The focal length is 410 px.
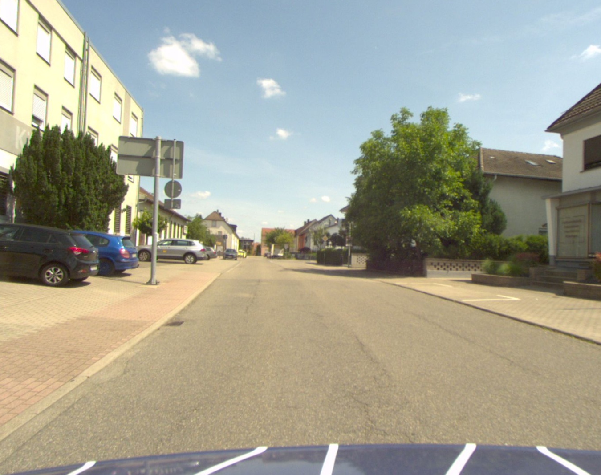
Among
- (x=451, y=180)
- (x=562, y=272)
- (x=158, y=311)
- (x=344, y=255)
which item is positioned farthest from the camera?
(x=344, y=255)

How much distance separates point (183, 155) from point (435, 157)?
15068 mm

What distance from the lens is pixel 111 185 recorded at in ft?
54.2

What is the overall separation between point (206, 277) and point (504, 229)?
56.9 ft

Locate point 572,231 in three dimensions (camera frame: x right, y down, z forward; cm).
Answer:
(1193, -26, 1671)

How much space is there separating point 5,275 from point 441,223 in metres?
18.0

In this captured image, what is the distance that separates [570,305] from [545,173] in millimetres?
18442

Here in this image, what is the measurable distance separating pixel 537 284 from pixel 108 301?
1382 centimetres

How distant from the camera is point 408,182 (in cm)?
2386

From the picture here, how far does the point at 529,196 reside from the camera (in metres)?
25.0

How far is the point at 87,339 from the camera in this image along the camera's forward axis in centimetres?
690

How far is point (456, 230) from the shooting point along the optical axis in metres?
21.7

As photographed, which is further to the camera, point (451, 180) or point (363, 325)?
point (451, 180)

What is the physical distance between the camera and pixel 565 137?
18178 mm

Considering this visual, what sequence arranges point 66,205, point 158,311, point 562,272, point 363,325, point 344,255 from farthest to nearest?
point 344,255 > point 66,205 > point 562,272 > point 158,311 > point 363,325

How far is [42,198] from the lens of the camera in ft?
49.4

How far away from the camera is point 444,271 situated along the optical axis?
2093cm

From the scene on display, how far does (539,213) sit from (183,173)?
2242 centimetres

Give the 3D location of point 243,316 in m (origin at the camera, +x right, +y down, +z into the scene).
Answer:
(-1.25, 1.82, 9.48)

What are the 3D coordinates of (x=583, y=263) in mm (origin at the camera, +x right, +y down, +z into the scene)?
(11910, 1107, 15972)

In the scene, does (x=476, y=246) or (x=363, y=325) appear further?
(x=476, y=246)

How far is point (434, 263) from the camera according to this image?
20872 mm

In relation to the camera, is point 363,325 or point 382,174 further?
point 382,174
